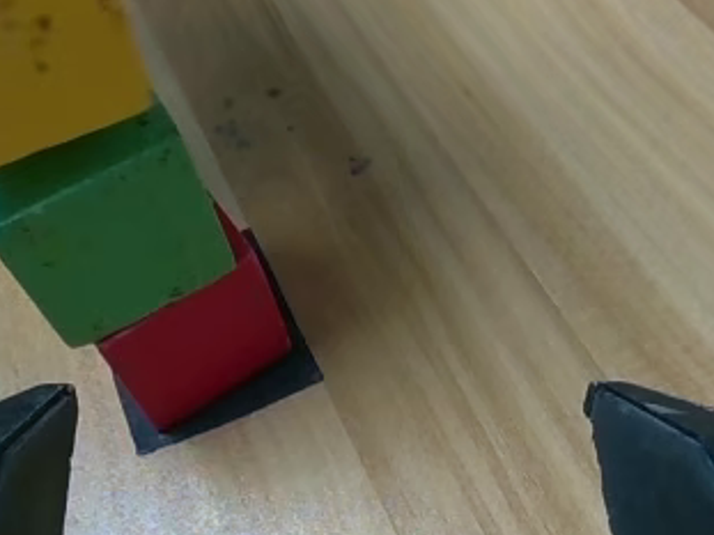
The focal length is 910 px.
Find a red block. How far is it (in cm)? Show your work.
Position in the image: (221, 334)
Endpoints: (119, 379), (262, 272)
Span in pixels = √((262 - 119)² + (379 - 272)²) = 179 px
Physical span ≈ 4.1 cm
Distance from the camera = focal length · physical span / span in pixels = 910 · 4.1 / 179 = 20.8 cm
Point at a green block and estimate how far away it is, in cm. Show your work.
Position in the image: (104, 226)
Endpoints: (12, 271), (196, 178)
Span in pixels = √((196 - 12)² + (271 - 178)²) = 206 px
Physical span ≈ 4.0 cm
Distance from the camera = focal length · physical span / span in pixels = 910 · 4.0 / 206 = 17.7 cm
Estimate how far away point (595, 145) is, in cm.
24.0
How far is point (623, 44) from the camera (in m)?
0.256
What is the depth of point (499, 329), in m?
0.219
